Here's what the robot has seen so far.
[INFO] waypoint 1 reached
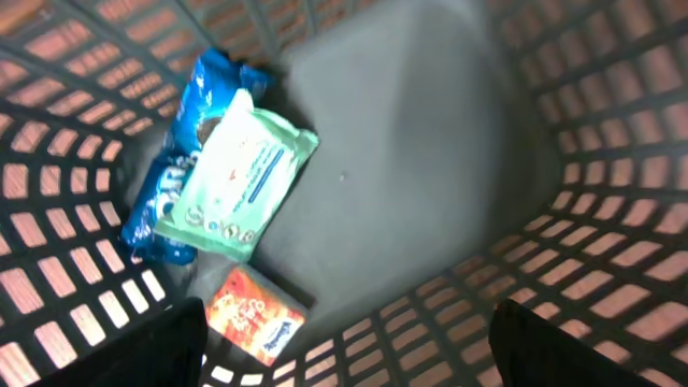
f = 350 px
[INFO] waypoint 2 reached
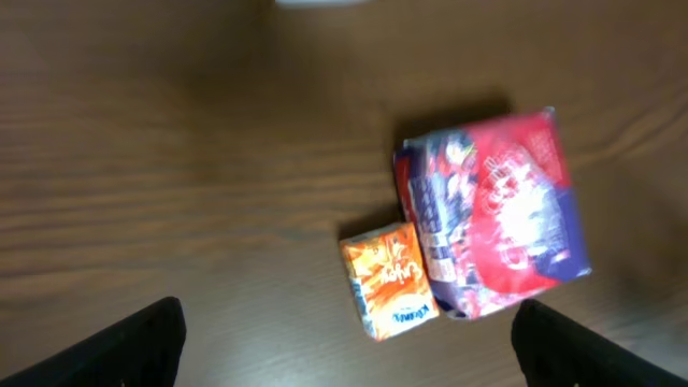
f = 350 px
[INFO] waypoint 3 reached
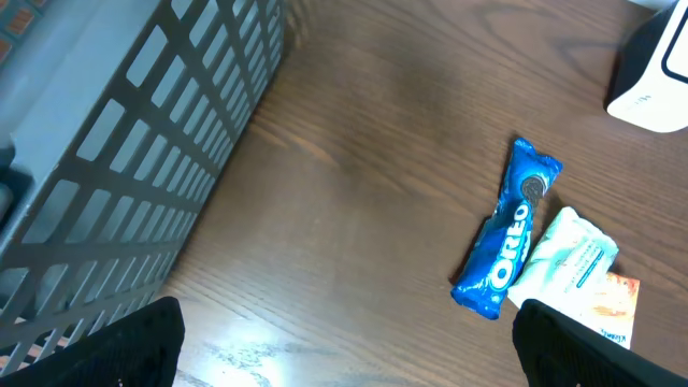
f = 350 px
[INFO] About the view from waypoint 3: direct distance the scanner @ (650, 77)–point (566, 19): 0.132 metres
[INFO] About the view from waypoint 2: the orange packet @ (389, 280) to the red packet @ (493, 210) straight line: 0.085 metres
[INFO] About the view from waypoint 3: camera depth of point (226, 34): 0.221 metres
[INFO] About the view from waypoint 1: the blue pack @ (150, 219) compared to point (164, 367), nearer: Point (164, 367)
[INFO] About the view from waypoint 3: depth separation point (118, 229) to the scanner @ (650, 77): 0.160 metres
